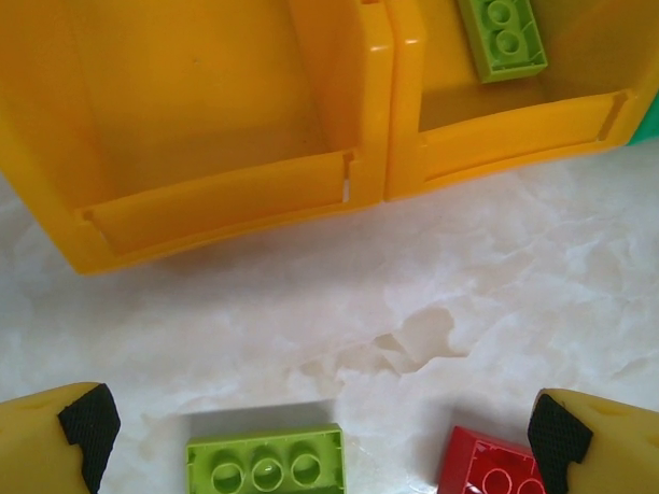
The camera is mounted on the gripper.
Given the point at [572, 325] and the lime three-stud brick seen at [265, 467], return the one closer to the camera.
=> The lime three-stud brick seen at [265, 467]
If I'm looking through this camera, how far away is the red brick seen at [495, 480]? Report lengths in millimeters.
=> 177 mm
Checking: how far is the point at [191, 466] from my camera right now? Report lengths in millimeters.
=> 166 mm
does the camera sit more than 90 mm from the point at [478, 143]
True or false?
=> True
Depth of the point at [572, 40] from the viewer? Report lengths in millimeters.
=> 203 mm
